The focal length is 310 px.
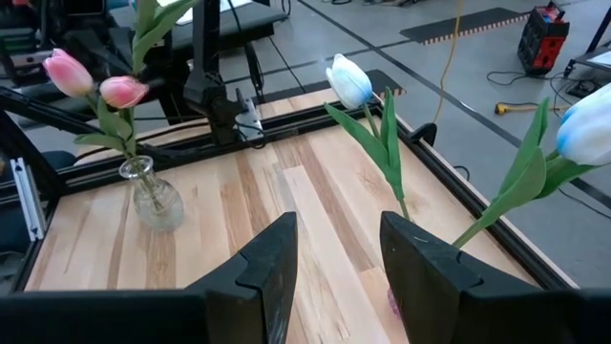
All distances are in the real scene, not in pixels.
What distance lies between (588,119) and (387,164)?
0.495 ft

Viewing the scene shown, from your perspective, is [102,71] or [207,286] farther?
[102,71]

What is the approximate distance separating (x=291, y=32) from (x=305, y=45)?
1.754 ft

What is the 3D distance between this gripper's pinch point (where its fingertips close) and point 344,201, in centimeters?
46.6

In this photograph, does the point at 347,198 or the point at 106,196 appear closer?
the point at 347,198

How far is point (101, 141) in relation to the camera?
369mm

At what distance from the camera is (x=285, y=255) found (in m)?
0.08

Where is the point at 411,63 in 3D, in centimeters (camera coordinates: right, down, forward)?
(105.1, -111.7, 313.9)

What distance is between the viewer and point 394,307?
38.6 cm

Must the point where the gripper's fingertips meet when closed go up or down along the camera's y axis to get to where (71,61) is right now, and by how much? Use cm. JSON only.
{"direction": "up", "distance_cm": 12.5}

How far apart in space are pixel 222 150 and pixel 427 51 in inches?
129.92

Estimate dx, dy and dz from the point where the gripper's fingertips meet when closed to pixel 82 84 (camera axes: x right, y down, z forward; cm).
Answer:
(-24.0, -10.7, 19.8)

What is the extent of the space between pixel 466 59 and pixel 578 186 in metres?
1.84

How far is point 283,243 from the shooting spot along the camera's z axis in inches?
3.04

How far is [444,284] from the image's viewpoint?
0.205 ft

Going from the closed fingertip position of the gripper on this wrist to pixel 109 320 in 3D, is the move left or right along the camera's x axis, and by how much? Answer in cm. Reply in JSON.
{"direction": "left", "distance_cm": 3.3}

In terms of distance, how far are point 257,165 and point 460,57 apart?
322.5cm

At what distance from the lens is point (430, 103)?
8.354 feet

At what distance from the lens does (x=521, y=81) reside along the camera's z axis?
268.4 centimetres

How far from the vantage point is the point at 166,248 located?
0.52 metres

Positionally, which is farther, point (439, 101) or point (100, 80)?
point (439, 101)

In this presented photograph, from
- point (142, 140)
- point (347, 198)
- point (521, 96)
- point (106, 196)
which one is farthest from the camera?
point (521, 96)

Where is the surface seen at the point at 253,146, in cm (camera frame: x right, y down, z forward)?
(-12.9, -6.0, 71.2)

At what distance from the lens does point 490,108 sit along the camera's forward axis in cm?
242.0

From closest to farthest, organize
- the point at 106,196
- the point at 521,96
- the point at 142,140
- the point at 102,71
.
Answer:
the point at 102,71 → the point at 106,196 → the point at 142,140 → the point at 521,96

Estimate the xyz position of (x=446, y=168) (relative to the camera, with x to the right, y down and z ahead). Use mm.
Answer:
(264, -8, 590)

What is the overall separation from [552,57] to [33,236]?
3.51 m
